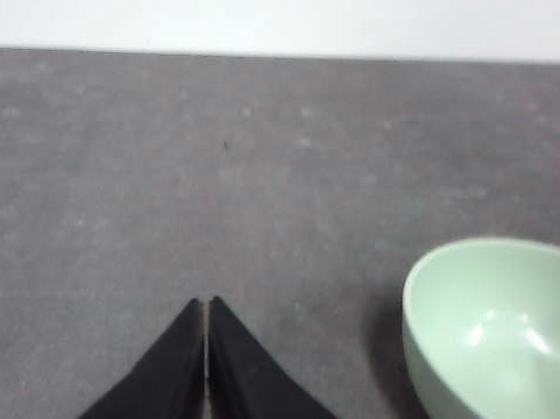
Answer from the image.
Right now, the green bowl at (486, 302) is 8.5 in from the gripper tips.
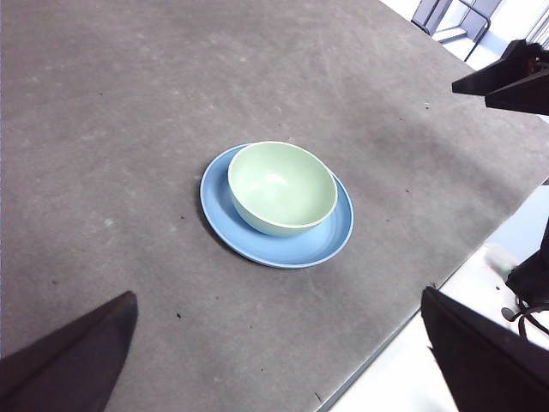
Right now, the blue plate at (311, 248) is 13.8 in from the gripper tips.
